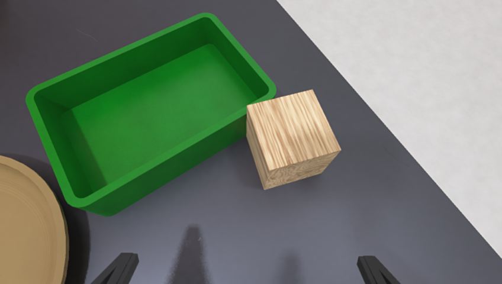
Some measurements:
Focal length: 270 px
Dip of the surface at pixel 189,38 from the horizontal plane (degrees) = 90
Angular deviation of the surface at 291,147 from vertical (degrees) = 90
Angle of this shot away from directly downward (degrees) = 24
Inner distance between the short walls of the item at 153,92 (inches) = 5.2
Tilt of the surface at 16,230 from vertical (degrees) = 90
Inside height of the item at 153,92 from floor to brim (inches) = 1.1
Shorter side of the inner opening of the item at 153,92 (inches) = 3.4
